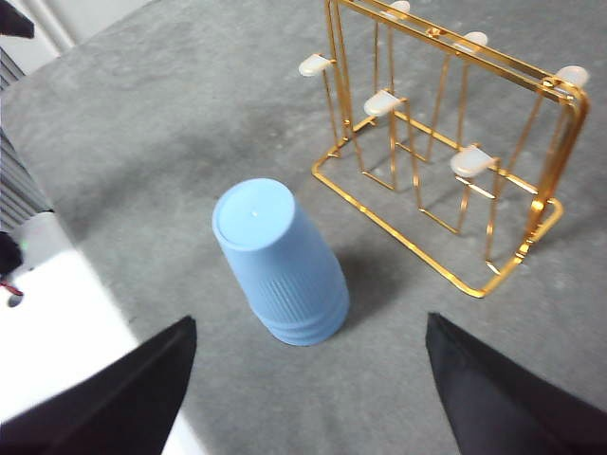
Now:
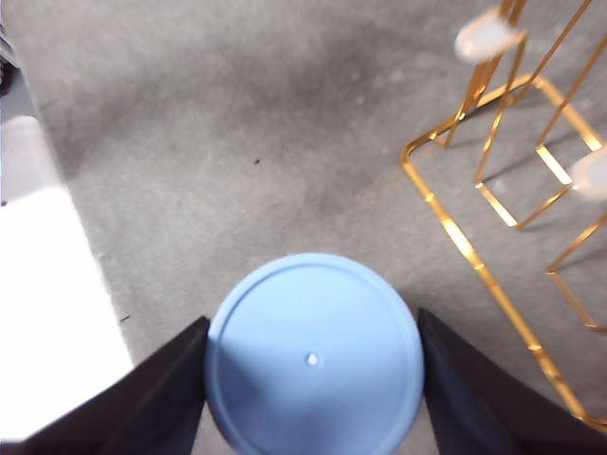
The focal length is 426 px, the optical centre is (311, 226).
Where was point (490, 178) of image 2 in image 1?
[372, 169]
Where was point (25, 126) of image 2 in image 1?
[43, 217]
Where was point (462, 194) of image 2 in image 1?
[356, 182]
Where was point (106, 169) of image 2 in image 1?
[107, 228]
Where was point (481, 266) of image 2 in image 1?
[378, 219]
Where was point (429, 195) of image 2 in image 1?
[335, 187]
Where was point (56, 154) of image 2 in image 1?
[68, 229]
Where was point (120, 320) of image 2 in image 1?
[129, 322]
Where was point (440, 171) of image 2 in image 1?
[340, 172]
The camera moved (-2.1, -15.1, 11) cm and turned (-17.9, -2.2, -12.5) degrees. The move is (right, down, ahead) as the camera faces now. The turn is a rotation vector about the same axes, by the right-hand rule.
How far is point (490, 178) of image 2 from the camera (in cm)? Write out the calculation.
Match in image 1: (372, 169)
Lens distortion: small
Without the rotation = (372, 169) rotated by (17.9, 2.2, 12.5) degrees = (423, 42)
Shift in y = 42 - 178 = -136 px
Pixels from centre = 42 - 226 = -184 px
Depth = (focal length * move down - pixels from centre * move ahead) / shift = (426 * (-15.1) - (-184) * 11) / (-136) = (-6432.6 - (-2024)) / (-136) = -4408.6 / (-136) = 32.4 cm
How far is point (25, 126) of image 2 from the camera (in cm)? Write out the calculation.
Match in image 1: (43, 217)
Lens distortion: small
Without the rotation = (43, 217) rotated by (17.9, 2.2, 12.5) degrees = (69, 20)
Shift in y = 20 - 126 = -106 px
Pixels from centre = 20 - 226 = -206 px
Depth = (focal length * move down - pixels from centre * move ahead) / shift = (426 * (-15.1) - (-206) * 11) / (-106) = (-6432.6 - (-2266)) / (-106) = -4166.6 / (-106) = 39.3 cm
